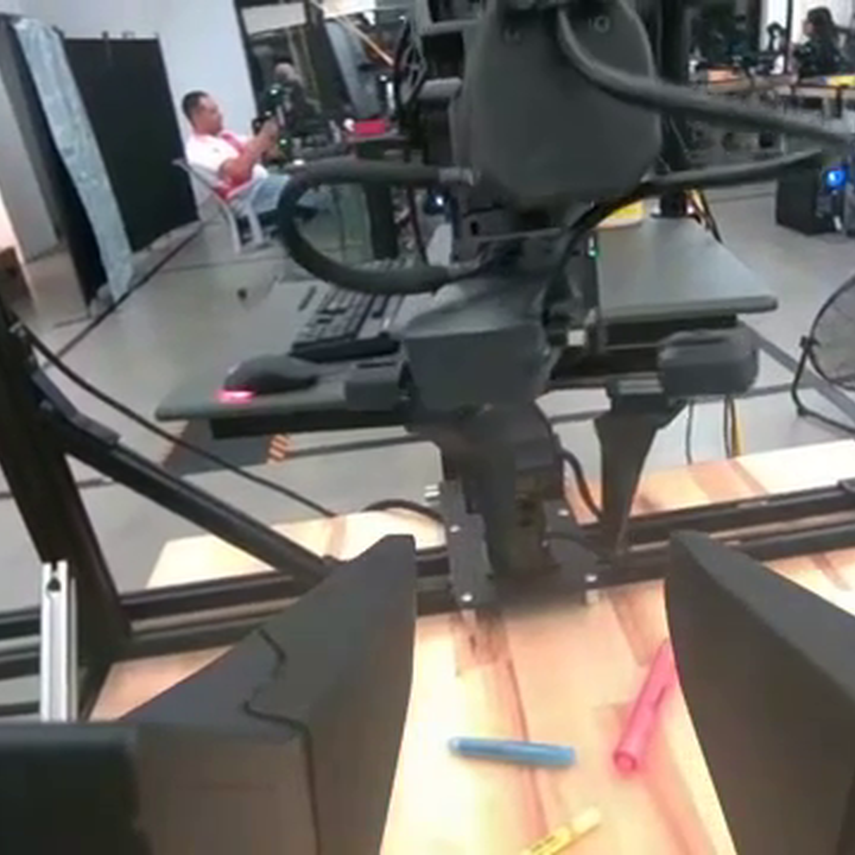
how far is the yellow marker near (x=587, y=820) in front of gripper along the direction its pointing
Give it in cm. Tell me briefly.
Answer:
Close to 26.2 centimetres.
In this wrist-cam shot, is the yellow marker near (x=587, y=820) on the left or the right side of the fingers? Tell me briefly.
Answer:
Hmm, right.
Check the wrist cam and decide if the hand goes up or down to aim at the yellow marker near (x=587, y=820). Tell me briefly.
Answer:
Direction: down.
